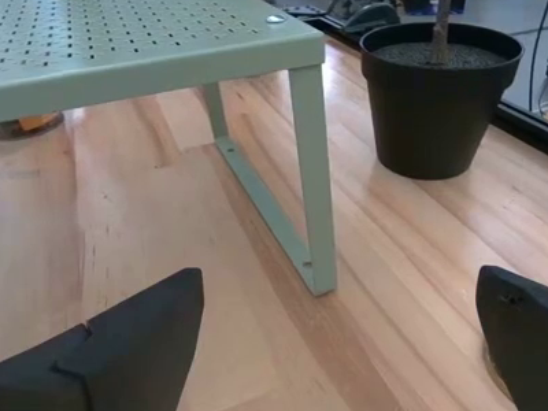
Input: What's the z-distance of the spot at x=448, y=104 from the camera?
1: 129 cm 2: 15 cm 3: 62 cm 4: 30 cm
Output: 4
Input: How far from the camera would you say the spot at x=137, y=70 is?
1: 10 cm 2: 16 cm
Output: 2
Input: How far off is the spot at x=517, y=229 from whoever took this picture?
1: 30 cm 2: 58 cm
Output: 1
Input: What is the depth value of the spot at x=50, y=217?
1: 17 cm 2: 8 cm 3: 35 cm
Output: 3
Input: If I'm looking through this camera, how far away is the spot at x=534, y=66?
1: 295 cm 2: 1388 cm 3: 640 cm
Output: 1
